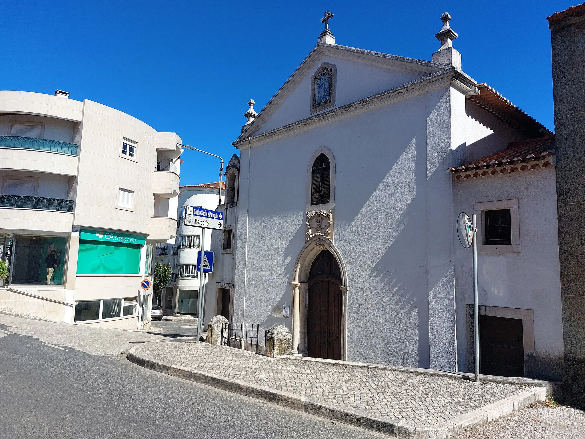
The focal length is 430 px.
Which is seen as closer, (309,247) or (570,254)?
(570,254)

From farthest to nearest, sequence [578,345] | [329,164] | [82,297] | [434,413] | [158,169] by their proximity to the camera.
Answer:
[158,169] → [82,297] → [329,164] → [578,345] → [434,413]

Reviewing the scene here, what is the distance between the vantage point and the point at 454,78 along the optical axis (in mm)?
10117

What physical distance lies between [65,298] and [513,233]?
755 inches

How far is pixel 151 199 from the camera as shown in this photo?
968 inches

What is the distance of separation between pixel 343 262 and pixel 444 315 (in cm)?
332

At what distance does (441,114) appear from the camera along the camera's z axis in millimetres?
10258

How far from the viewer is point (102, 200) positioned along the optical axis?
841 inches

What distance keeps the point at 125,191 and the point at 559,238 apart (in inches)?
804

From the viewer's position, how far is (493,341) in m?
8.91

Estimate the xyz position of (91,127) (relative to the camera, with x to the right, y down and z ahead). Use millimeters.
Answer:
(-10018, -4586, 21219)

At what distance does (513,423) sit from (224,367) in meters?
5.12

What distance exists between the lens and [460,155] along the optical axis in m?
10.0

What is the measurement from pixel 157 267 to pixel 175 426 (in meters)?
35.4

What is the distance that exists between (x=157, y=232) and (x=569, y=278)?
21571 mm

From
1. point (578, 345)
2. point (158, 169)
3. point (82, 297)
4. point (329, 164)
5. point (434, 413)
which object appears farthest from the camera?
point (158, 169)

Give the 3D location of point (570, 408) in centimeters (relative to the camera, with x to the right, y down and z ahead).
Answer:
(451, 306, 691)

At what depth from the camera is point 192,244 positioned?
4050 cm

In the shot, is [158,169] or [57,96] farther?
[158,169]

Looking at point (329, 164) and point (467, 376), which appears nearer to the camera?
point (467, 376)

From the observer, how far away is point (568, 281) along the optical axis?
7691mm

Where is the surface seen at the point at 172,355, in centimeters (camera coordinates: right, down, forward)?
(-270, 306, 959)

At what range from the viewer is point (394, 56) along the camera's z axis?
37.9 feet
